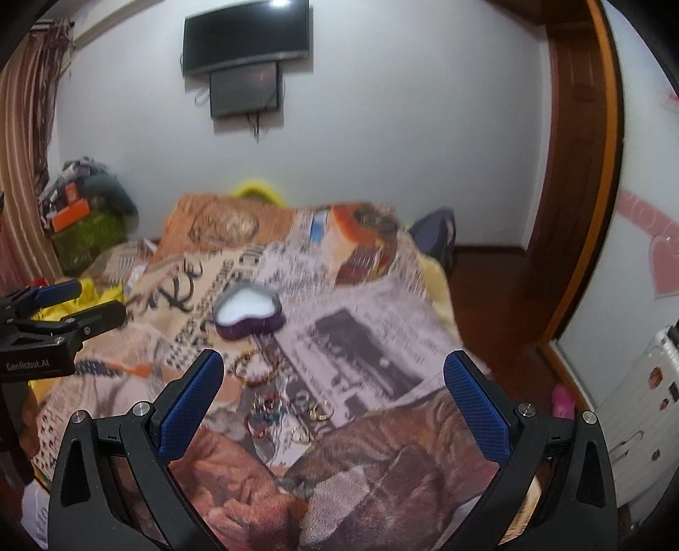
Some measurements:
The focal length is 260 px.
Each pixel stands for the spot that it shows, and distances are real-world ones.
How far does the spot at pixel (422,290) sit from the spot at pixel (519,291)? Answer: 139.2 cm.
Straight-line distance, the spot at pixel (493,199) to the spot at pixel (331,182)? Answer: 117.9 cm.
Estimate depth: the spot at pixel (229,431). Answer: 21.6 cm.
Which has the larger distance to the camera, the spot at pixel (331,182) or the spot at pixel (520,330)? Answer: The spot at pixel (331,182).
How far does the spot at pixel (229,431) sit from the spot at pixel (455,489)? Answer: 22.2 cm.
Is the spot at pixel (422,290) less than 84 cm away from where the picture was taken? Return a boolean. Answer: True
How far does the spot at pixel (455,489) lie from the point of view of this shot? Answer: 15.5 cm.
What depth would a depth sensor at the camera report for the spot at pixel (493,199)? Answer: 157.0 cm.
